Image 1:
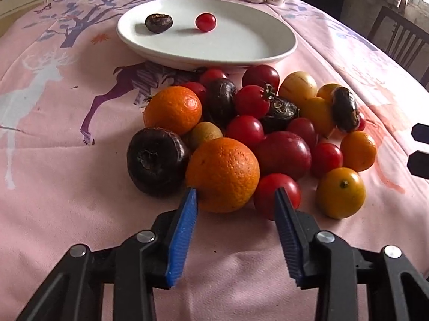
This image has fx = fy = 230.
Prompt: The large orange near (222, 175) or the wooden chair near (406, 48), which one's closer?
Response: large orange

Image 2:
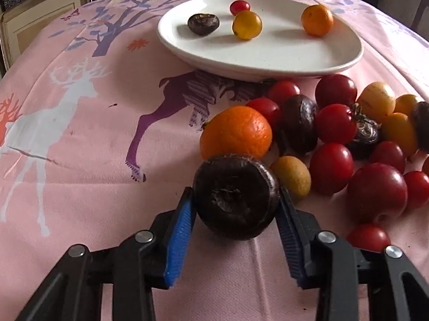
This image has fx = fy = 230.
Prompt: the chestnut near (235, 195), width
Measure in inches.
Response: 1.6

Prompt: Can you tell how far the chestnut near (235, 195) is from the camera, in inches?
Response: 4.1

